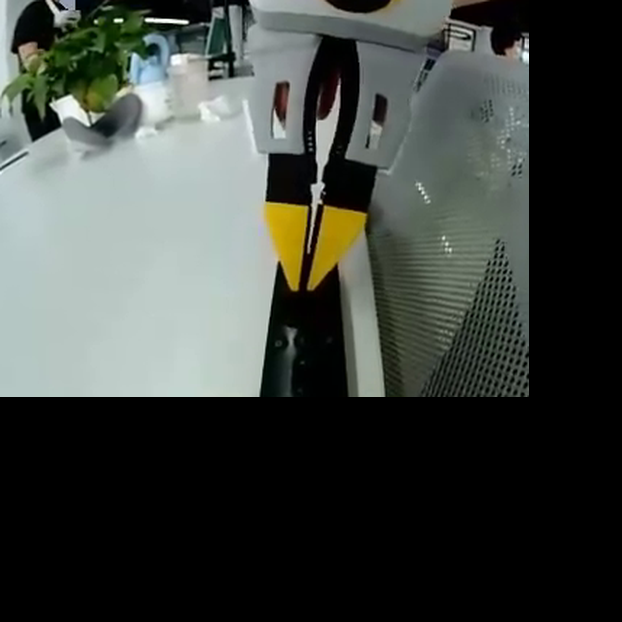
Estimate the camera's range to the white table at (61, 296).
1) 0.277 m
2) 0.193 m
2
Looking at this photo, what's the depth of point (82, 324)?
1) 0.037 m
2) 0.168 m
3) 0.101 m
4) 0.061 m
2
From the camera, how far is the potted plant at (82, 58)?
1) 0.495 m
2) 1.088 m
1
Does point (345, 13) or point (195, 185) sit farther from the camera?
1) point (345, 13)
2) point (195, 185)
2
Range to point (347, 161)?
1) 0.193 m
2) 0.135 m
2
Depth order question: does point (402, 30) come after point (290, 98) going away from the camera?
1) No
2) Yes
1
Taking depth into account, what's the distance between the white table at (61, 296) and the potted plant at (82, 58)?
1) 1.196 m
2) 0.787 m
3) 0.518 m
3
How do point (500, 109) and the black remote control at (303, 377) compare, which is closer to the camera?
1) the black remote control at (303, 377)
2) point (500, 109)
1
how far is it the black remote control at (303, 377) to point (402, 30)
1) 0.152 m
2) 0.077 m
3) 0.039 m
1
